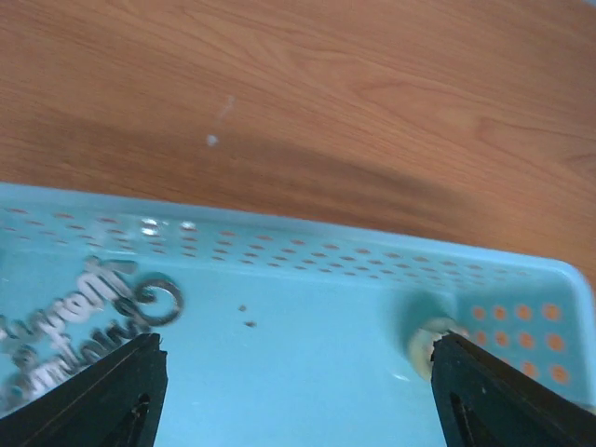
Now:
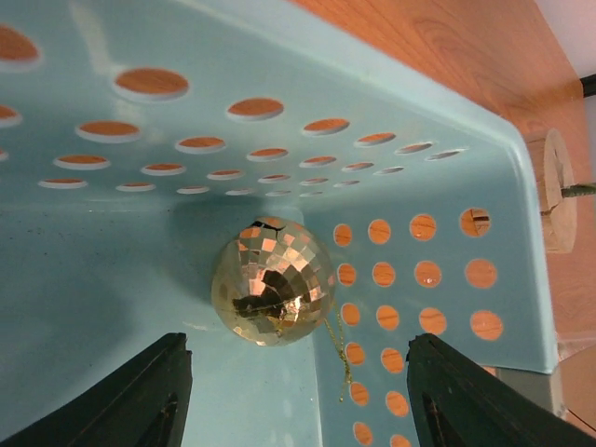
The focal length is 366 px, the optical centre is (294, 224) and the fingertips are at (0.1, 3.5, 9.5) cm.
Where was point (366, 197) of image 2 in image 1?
[490, 292]
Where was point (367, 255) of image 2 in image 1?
[492, 327]
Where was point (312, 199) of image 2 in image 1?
[460, 290]
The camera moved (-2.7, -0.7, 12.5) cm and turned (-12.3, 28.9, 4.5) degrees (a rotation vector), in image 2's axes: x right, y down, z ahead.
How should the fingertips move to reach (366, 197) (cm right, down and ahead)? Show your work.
Match in image 1: (490, 292)
Lens distortion: small
Without the rotation = (490, 292) rotated by (12.3, -28.9, -4.5) degrees = (289, 201)
Parallax in x = 289 - 366 = -77 px
Pixels from centre = 289 - 294 = -5 px
Depth = (focal length · move right - pixels from centre · move ahead) / parallax = (366 · (-2.7) - (-5) · 12.5) / (-77) = (-988.2 - (-62.5)) / (-77) = -925.7 / (-77) = 12.0 cm
Right of the camera = (x - centre x) · depth / focal length = (366 - 294) · 12.0 / 366 = 2.4 cm
Down from the camera = (y - centre y) · depth / focal length = (197 - 224) · 12.0 / 366 = -0.9 cm
Offset = (right, down, depth) - fingertips = (2.4, -0.9, 12.0) - (0.1, 3.5, 9.5) = (2.3, -4.4, 2.5) cm
Would closing now pinch that exact spot? no
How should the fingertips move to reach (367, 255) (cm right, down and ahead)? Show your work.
Match in image 1: (492, 327)
Lens distortion: small
Without the rotation = (492, 327) rotated by (12.3, -28.9, -4.5) degrees = (291, 230)
Parallax in x = 291 - 367 = -76 px
Pixels from centre = 291 - 294 = -3 px
Depth = (focal length · move right - pixels from centre · move ahead) / parallax = (366 · (-2.7) - (-3) · 12.5) / (-76) = (-988.2 - (-37.5)) / (-76) = -950.7 / (-76) = 12.5 cm
Right of the camera = (x - centre x) · depth / focal length = (367 - 294) · 12.5 / 366 = 2.5 cm
Down from the camera = (y - centre y) · depth / focal length = (255 - 224) · 12.5 / 366 = 1.1 cm
Offset = (right, down, depth) - fingertips = (2.5, 1.1, 12.5) - (0.1, 3.5, 9.5) = (2.4, -2.4, 3.0) cm
Would closing now pinch that exact spot? no
